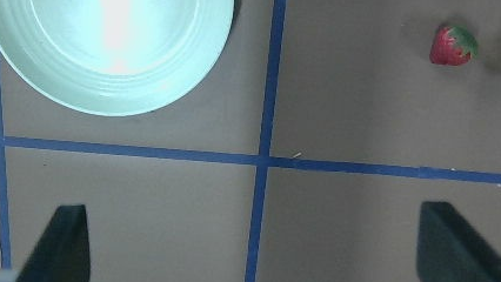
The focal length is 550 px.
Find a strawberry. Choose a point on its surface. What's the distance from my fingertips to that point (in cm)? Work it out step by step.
Where the fingertips would meet: pixel (252, 214), depth: about 15.9 cm
Strawberry: pixel (455, 46), depth: about 41.4 cm
Forward = object depth - fingertip depth = 41.4 - 15.9 = 25.5 cm
Right of the fingertips: about 17.1 cm
Down from the fingertips: about -6.4 cm
Total distance = sqrt(forward^2 + right^2 + down^2) = sqrt(25.5^2 + 17.1^2 + (-6.4)^2) = 31.4 cm
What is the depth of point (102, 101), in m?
0.451
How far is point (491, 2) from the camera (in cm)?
43.3
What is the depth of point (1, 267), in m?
0.537
